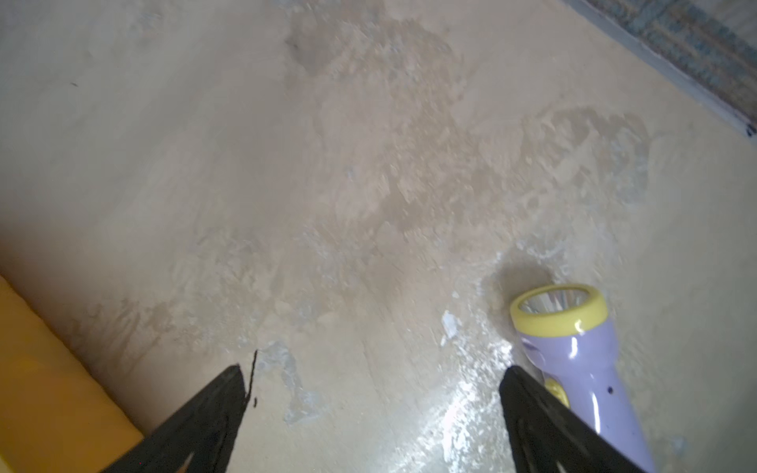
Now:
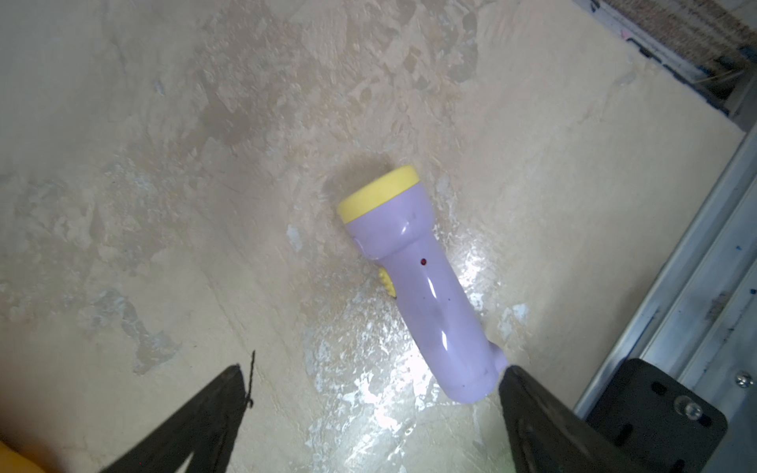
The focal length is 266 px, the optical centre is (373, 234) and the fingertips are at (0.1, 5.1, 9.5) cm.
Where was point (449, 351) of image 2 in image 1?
out of view
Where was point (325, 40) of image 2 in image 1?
[500, 151]
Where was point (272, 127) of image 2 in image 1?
[442, 220]
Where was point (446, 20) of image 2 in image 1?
[617, 146]
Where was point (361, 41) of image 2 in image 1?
[534, 156]
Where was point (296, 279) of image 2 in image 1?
[445, 363]
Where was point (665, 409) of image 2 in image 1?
out of view
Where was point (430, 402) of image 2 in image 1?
out of view
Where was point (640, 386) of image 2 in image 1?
out of view
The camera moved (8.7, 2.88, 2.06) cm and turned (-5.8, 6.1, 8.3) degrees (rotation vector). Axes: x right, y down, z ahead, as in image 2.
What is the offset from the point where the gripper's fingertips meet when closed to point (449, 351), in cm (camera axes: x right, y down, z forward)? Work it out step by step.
In image 1: out of view, so can't triangulate
Depth: about 13.5 cm
Right of the camera: about 3.8 cm
Down from the camera: about 5.6 cm
From the fingertips = (right, down, depth) - fingertips = (3.8, 5.6, 13.5) - (0.1, 5.1, 9.5) = (3.7, 0.5, 4.0) cm
Is that point where the fingertips would close? no
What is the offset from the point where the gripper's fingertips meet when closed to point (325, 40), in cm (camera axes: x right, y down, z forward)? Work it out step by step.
In image 1: (500, 151)
Lens distortion: small
Corrected for the turn = (500, 151) rotated by (5.8, -6.1, -8.3) degrees = (456, 109)
Disparity in x = 456 - 325 = 131 px
Pixels from centre = 456 - 373 = 83 px
Depth = (focal length * move right - pixels from centre * move ahead) / disparity = (266 * 8.7 - 83 * 2.06) / 131 = (2314.2 - 170.98) / 131 = 2143.22 / 131 = 16.4 cm
Right of the camera: about -3.0 cm
Down from the camera: about -11.2 cm
From the fingertips = (right, down, depth) - fingertips = (-3.0, -11.2, 16.4) - (0.1, 5.1, 9.5) = (-3.1, -16.3, 6.9) cm
Is that point where the fingertips would close? no
